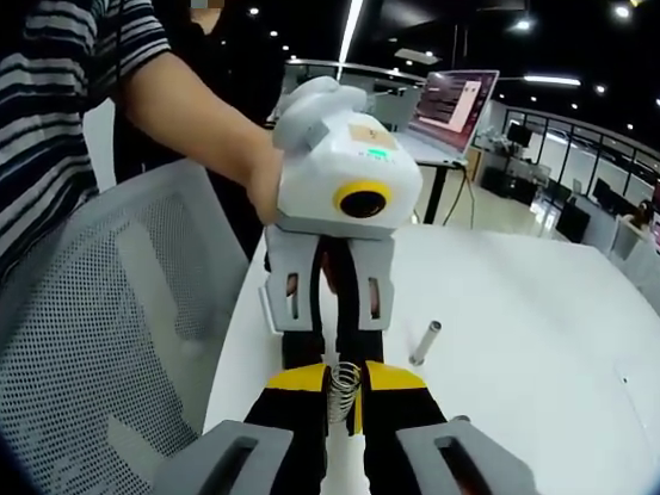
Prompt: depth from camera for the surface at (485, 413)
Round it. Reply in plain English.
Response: Close to 7 inches.

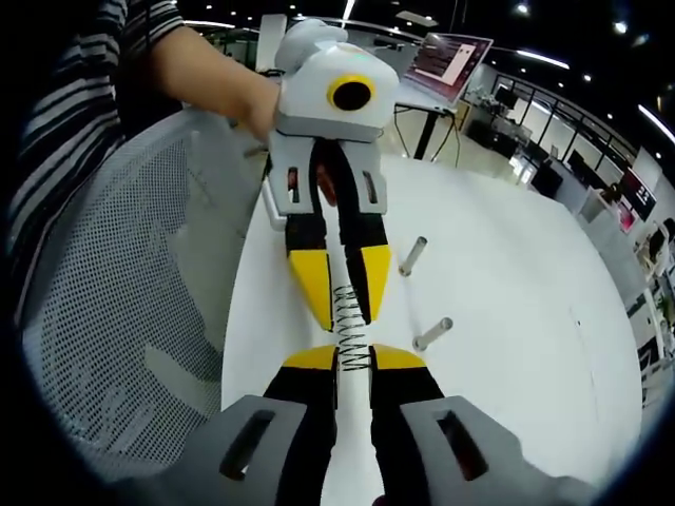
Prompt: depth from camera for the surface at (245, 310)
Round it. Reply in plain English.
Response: Close to 8 inches.

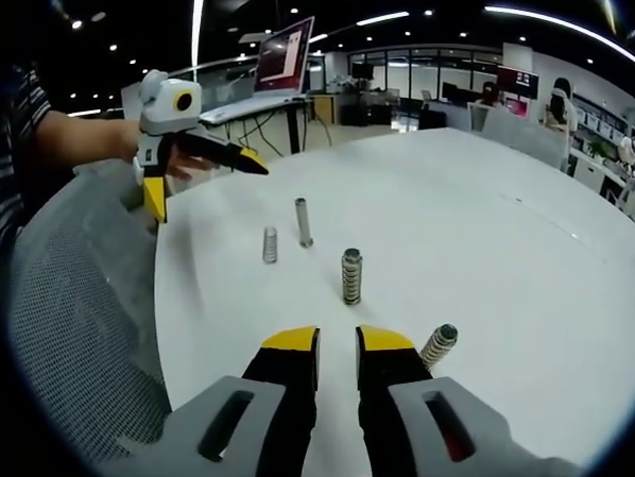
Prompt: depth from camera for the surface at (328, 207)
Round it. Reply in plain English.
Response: Close to 13 inches.

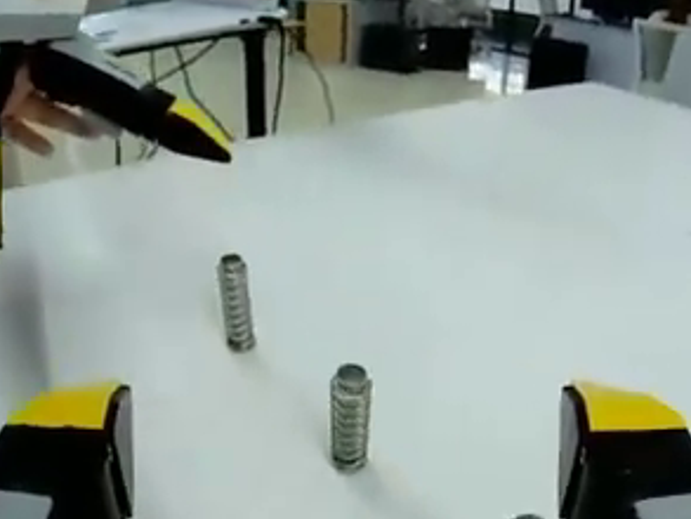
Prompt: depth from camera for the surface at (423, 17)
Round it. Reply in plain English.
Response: Close to 183 inches.

